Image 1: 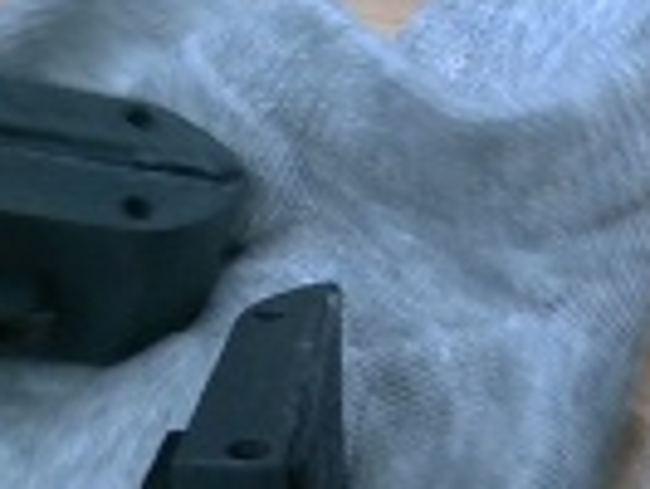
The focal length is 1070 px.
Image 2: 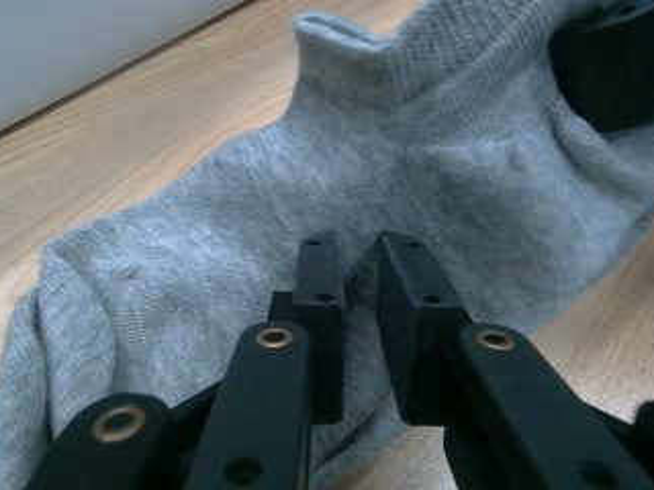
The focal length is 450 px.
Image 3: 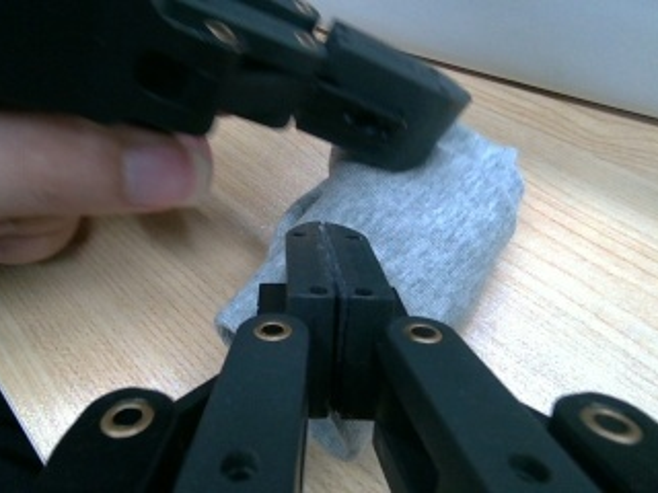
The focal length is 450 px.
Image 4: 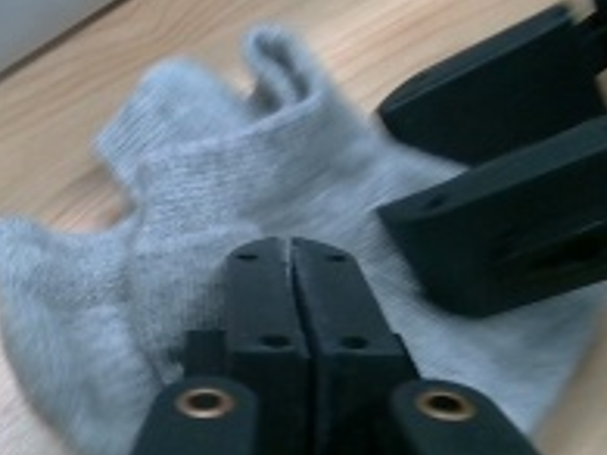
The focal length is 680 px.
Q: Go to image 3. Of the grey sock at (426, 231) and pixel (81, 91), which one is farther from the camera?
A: The grey sock at (426, 231) lies farther out.
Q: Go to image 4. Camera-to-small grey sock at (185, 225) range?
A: The small grey sock at (185, 225) sits about 9.5 cm away.
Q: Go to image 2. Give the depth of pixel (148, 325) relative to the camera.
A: Its depth is about 8.8 cm.
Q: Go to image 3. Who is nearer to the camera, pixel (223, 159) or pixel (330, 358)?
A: It looks like pixel (330, 358) is nearer.
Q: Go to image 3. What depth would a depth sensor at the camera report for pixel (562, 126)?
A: About 16.7 cm.
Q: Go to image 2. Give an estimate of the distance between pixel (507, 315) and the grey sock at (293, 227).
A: About 5.0 cm.
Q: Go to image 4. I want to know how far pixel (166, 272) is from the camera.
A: 9.2 cm.
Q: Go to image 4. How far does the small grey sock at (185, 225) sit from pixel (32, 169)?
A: Just about 6.1 cm.
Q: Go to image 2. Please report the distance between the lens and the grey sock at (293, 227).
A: I'd estimate 9.7 cm.
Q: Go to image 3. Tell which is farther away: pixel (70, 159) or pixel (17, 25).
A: My answer is pixel (70, 159).
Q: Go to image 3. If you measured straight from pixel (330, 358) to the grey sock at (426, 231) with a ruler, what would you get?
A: approx 3.8 cm
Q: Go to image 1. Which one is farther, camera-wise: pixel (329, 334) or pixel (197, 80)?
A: Pixel (197, 80).
